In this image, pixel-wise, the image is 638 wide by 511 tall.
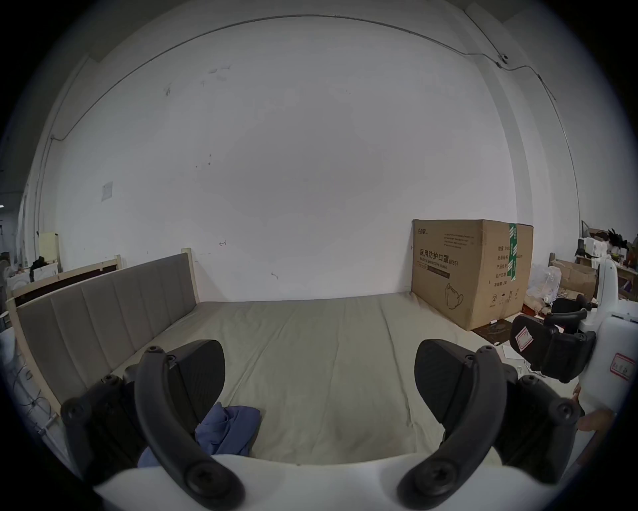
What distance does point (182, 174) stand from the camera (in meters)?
1.014

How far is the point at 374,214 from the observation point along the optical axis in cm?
113.3

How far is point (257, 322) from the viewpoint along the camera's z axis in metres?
0.878

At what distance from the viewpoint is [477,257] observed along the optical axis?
0.611 m

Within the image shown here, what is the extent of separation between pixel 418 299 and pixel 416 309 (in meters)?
0.157

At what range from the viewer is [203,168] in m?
1.022

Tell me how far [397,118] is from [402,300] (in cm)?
122.9

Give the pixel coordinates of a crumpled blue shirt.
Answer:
(227, 430)

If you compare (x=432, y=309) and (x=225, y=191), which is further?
(x=225, y=191)

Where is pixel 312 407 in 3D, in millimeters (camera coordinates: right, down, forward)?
(-17, 394, 393)

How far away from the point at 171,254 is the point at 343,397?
1374mm

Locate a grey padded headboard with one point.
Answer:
(104, 310)

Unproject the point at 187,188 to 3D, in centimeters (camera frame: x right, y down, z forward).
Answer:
(-89.5, -46.6, 103.4)

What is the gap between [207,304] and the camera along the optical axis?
1.085 meters

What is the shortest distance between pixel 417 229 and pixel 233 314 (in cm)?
124.3

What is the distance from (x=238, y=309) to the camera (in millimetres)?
1025

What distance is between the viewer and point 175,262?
91.6 centimetres

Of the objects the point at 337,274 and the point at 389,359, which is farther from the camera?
the point at 337,274

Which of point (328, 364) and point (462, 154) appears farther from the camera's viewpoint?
point (462, 154)
